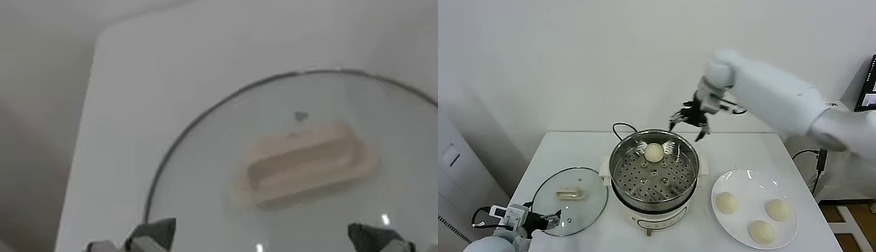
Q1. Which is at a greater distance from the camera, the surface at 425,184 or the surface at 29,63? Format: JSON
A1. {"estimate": "surface at 29,63"}

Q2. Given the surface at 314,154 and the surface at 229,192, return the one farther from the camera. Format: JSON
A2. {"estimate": "surface at 229,192"}

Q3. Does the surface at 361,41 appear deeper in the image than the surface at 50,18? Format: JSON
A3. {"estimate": false}

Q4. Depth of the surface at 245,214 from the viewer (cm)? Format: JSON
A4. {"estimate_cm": 34.5}

